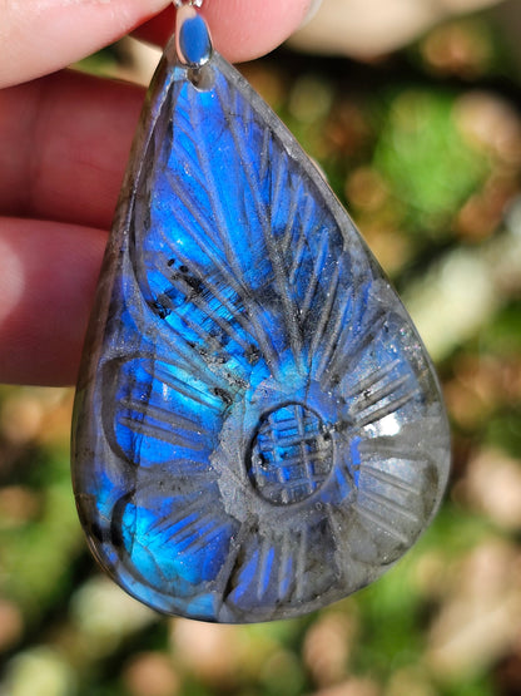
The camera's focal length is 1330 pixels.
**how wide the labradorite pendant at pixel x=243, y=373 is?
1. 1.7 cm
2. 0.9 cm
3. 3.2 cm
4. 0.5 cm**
3

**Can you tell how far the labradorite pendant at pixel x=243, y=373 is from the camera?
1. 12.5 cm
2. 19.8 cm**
1

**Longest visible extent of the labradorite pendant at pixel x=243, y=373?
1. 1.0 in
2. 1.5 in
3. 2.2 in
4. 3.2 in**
3

